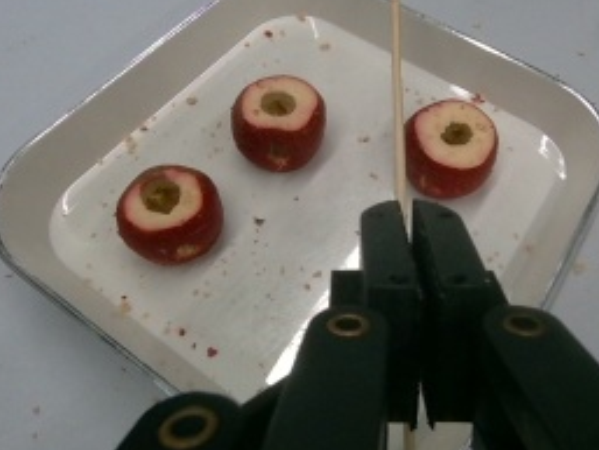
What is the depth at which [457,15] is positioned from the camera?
8.26 inches

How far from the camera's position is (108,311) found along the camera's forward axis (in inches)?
5.84

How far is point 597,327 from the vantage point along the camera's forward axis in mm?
142

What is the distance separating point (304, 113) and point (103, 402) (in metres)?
0.10

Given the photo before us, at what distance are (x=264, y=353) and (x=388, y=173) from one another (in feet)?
0.23

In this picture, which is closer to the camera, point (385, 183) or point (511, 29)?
point (385, 183)

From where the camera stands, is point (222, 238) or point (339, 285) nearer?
point (339, 285)

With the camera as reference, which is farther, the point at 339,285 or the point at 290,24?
the point at 290,24

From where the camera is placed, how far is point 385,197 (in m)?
0.16

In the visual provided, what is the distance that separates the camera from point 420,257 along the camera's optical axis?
8.6cm

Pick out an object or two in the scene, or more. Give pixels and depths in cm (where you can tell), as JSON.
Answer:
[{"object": "thin wooden skewer", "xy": [397, 75]}, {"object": "white square tray", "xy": [562, 124], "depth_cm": 16.7}, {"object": "cored red fruits", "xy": [276, 124], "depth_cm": 15.4}]

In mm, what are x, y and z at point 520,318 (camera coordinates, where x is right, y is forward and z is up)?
(31, 68, -13)

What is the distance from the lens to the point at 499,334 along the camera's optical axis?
2.55 inches

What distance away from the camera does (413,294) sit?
0.07 metres

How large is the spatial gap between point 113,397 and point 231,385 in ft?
0.10

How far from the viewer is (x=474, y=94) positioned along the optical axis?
0.18 meters

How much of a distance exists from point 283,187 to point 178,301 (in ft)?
0.16

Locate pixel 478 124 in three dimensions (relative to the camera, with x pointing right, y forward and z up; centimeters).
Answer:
(5.6, 15.1, 3.1)
